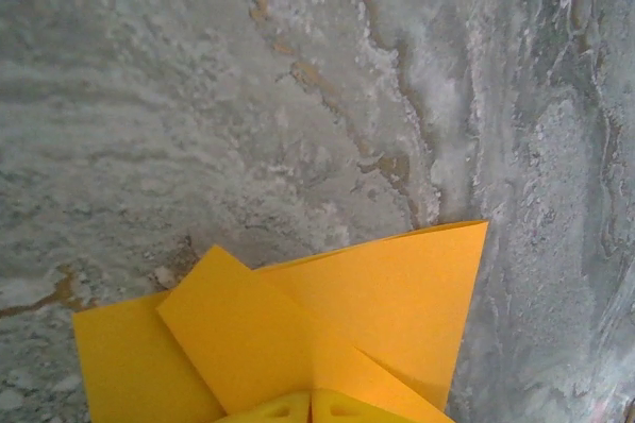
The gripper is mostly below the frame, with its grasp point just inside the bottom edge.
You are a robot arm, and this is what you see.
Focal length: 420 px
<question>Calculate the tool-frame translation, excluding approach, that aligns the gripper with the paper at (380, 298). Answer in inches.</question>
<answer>Shift 0.7 inches right and 0.9 inches up.</answer>
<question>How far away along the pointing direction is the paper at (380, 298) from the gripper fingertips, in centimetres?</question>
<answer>1.2 centimetres from the fingertips.</answer>
